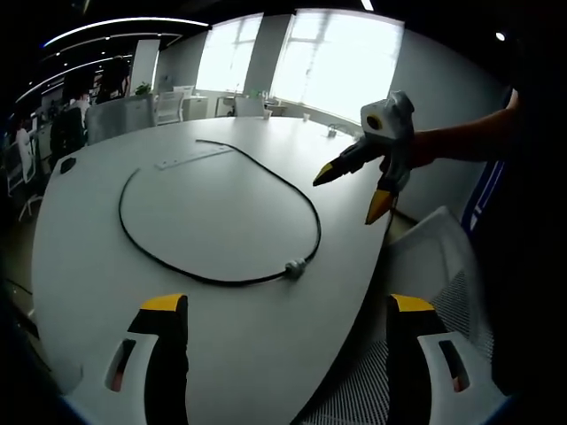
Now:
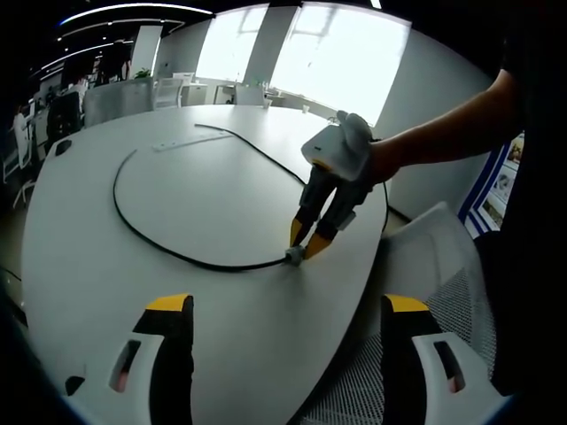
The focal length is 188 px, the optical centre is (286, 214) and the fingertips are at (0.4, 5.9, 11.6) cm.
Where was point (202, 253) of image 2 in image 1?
[204, 270]
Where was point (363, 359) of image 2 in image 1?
[365, 366]
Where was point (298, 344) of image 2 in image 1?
[298, 352]
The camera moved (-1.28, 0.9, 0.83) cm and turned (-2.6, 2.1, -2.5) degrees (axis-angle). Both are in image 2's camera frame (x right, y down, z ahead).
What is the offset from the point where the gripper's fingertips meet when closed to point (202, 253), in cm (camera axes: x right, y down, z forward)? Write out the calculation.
In image 1: (204, 270)
Lens distortion: small
Without the rotation = (204, 270) rotated by (2.6, -2.1, 2.5) degrees = (195, 258)
Shift in x = 195 - 202 = -7 px, too small to triangulate
Estimated depth ≈ 23.7 cm
Right of the camera ≈ -11.6 cm
Down from the camera ≈ 5.4 cm
Offset = (right, down, depth) - fingertips = (-11.6, 5.4, 23.7) - (0.4, 5.9, 11.6) = (-12.0, -0.5, 12.1) cm
Is that point where the fingertips would close? no
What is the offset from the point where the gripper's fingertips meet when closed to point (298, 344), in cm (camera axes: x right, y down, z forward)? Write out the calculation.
In image 1: (298, 352)
Lens distortion: large, but it mostly cancels out here
Without the rotation = (298, 352) rotated by (2.6, -2.1, 2.5) degrees = (285, 339)
Shift in x = 285 - 298 = -13 px
Pixels from centre = 285 - 286 = -1 px
Depth = (focal length × move right - pixels from centre × move ahead) / shift = (188 × (-1.28) - (-1) × 0.83) / (-13) = (-240.64 - (-0.83)) / (-13) = -239.81 / (-13) = 18.4 cm
Right of the camera ≈ 1.4 cm
Down from the camera ≈ 15.5 cm
Offset = (right, down, depth) - fingertips = (1.4, 15.5, 18.4) - (0.4, 5.9, 11.6) = (1.0, 9.6, 6.8) cm
Is that point where the fingertips would close? no
